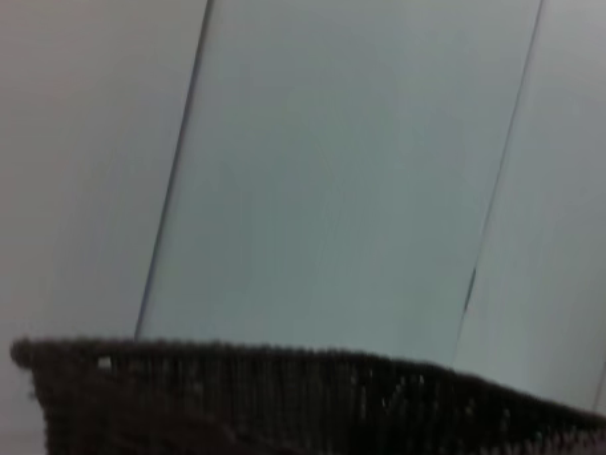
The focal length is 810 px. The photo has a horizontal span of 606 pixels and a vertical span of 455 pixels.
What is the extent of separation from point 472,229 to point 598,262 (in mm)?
236

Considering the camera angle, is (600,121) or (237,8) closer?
(237,8)

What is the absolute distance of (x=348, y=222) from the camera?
56.3 centimetres

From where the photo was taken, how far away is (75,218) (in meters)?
0.43

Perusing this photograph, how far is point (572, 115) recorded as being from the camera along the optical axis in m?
0.74

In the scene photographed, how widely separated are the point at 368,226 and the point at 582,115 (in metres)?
0.29

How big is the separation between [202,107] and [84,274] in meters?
0.12

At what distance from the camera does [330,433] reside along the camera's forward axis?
455 mm

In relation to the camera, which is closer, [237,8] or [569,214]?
[237,8]

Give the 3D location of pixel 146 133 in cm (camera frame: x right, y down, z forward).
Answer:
(-8.6, -5.1, 44.8)

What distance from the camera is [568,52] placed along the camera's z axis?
0.72m

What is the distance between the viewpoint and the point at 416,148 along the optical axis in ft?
1.96

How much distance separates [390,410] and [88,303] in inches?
7.17

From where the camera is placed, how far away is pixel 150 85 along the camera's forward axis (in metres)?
0.45

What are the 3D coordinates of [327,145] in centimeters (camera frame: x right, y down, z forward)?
(1.6, -5.4, 53.6)

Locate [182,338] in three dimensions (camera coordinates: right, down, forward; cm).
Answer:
(-7.3, 6.7, 48.6)

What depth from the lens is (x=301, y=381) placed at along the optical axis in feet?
1.45

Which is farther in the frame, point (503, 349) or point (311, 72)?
point (503, 349)

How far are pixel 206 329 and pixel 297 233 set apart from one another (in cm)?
8.8

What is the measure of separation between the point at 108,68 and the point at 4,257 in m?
0.11

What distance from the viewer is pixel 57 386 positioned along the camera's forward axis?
0.28 m
